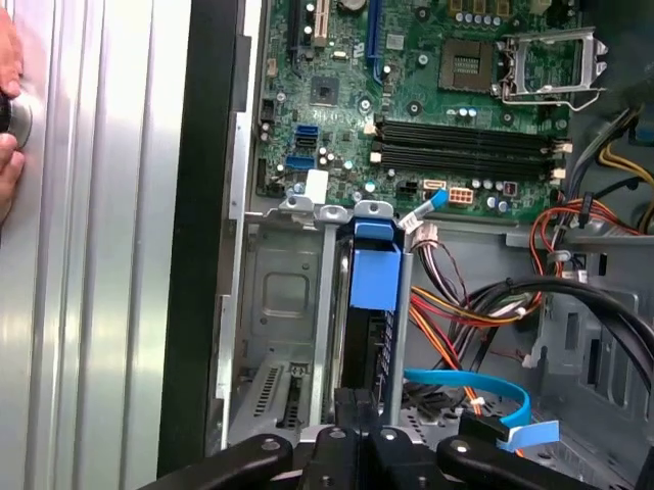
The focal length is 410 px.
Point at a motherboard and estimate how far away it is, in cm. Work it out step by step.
Pixel: (410, 99)
Endpoints: (262, 89), (570, 112)
Apparent size = √((570 − 262)² + (112 − 89)²) = 309 px
Physical size ≈ 25.0 cm
Depth = focal length × physical size / apparent size = 410 × 25.0 / 309 = 33.2 cm
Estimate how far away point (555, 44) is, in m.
0.326
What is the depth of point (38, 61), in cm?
33.6
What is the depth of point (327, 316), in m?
0.187
